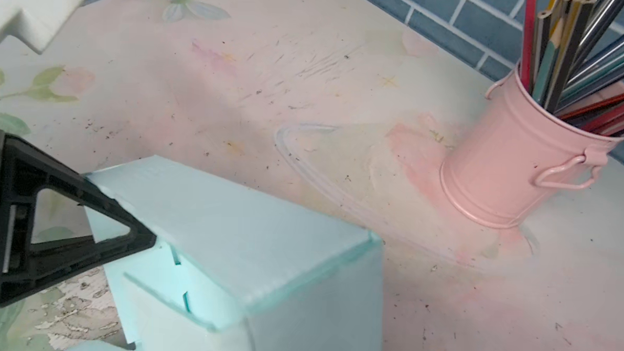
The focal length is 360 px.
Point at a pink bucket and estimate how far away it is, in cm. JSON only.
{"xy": [522, 155], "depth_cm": 28.3}
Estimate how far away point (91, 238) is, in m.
0.191
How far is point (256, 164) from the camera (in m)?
0.358
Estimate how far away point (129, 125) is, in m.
0.365
